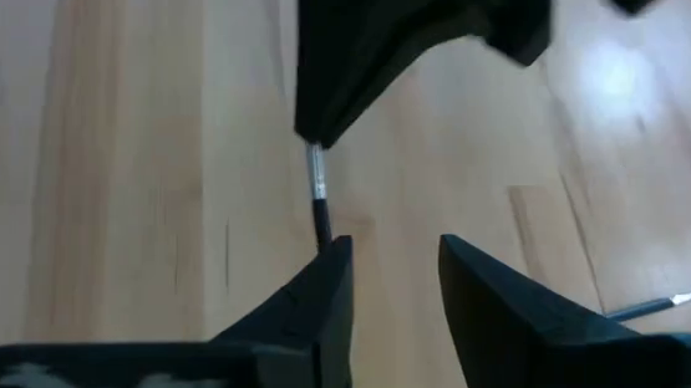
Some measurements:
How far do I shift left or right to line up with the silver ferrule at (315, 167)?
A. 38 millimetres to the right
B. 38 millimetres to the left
B
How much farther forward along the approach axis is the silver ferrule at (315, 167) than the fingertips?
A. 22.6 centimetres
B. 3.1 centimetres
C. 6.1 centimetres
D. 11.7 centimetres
D
